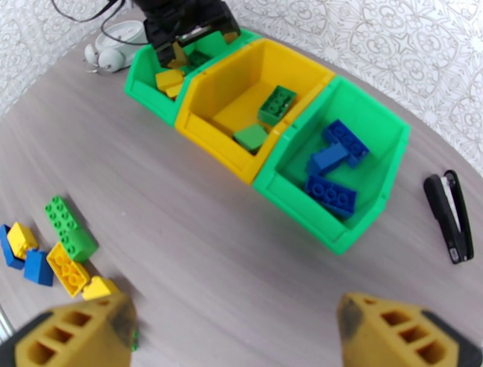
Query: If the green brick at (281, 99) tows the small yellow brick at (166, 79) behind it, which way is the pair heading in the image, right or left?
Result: right
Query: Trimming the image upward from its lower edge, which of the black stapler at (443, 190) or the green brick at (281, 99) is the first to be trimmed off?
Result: the black stapler
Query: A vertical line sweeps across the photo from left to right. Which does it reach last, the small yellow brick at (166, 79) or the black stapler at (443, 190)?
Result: the black stapler
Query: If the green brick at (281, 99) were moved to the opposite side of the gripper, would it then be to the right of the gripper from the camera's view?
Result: no
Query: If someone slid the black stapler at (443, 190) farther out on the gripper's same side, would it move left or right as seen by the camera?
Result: right
